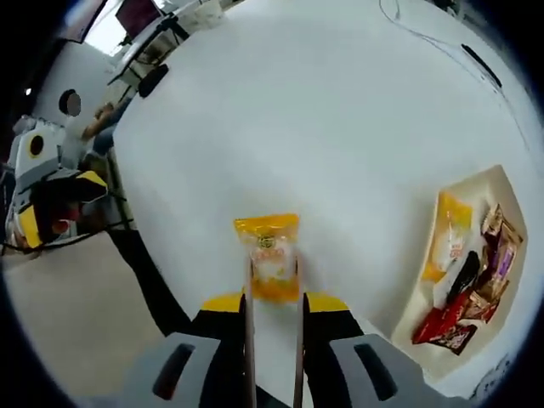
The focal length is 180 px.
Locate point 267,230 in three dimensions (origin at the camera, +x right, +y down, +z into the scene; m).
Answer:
(-0.006, 0.016, 0.146)

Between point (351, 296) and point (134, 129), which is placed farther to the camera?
point (134, 129)

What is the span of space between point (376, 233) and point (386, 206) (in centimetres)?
2.4

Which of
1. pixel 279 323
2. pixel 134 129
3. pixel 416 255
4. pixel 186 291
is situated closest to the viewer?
pixel 416 255

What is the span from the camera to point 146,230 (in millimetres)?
216

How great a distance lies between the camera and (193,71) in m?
0.232

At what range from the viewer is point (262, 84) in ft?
0.583

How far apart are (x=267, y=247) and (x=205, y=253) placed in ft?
0.255

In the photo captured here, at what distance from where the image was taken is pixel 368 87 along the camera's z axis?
0.138m

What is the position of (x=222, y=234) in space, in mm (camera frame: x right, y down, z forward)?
(-52, 23, 172)

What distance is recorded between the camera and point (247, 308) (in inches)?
3.61

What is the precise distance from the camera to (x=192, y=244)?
0.603 ft

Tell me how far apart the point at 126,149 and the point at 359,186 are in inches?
17.14

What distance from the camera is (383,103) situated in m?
0.133

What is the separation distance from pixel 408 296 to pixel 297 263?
0.107 m

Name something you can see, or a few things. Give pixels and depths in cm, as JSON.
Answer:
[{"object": "cream tray", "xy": [406, 316], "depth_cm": 10.9}, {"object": "yellow snack packet", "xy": [268, 253], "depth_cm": 13.9}, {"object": "white table", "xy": [340, 110], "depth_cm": 14.7}]

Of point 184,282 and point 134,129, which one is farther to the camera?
point 134,129

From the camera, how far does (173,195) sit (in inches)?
7.91
